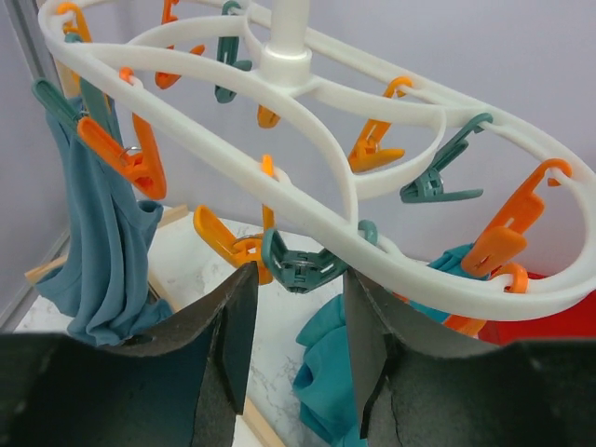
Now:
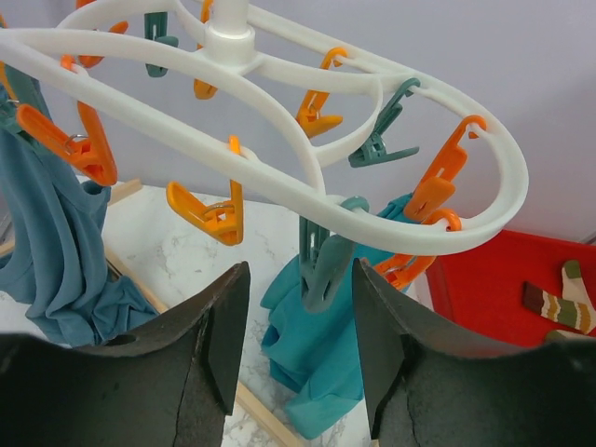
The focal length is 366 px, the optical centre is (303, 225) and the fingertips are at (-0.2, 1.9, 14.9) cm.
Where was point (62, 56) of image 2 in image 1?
[122, 67]
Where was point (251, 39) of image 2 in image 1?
[307, 61]
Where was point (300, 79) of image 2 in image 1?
[358, 106]
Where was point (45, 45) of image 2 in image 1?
[114, 59]
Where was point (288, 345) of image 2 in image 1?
[320, 388]
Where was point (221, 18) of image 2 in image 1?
[276, 38]
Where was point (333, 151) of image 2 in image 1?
[378, 182]
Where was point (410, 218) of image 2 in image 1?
[468, 272]
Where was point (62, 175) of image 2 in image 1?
[121, 188]
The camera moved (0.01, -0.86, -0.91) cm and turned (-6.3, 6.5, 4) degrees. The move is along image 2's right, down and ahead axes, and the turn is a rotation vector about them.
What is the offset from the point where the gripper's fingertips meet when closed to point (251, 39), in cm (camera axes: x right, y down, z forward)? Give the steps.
In image 1: (307, 61)
Lens distortion: small
Without the rotation = (307, 61) rotated by (6.3, -6.5, -4) degrees = (251, 10)
Parallax in y = 10 - 39 = -29 px
Pixels from centre = 10 - 225 = -215 px
Depth = (focal length * move down - pixels from centre * move ahead) / parallax = (366 * (-0.86) - (-215) * (-0.91)) / (-29) = (-314.76 - 195.65) / (-29) = -510.41 / (-29) = 17.6 cm
Right of the camera = (x - centre x) * depth / focal length = (251 - 303) * 17.6 / 366 = -2.5 cm
Down from the camera = (y - centre y) * depth / focal length = (39 - 225) * 17.6 / 366 = -8.9 cm
From the fingertips = (right, down, depth) - fingertips = (-2.5, -8.9, 17.6) - (-0.2, 1.9, 14.9) = (-2.3, -10.8, 2.7) cm
Between the fingers? no
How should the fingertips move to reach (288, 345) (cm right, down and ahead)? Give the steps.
In image 1: (320, 388)
Lens distortion: small
Without the rotation = (320, 388) rotated by (6.3, -6.5, -4) degrees = (288, 342)
Parallax in y = 342 - 345 = -3 px, too small to triangulate
Estimated depth ~ 38.9 cm
Right of the camera = (x - centre x) * depth / focal length = (288 - 303) * 38.9 / 366 = -1.6 cm
Down from the camera = (y - centre y) * depth / focal length = (345 - 225) * 38.9 / 366 = 12.8 cm
From the fingertips = (right, down, depth) - fingertips = (-1.6, 12.8, 38.9) - (-0.2, 1.9, 14.9) = (-1.4, 10.9, 24.0) cm
Between the fingers? no
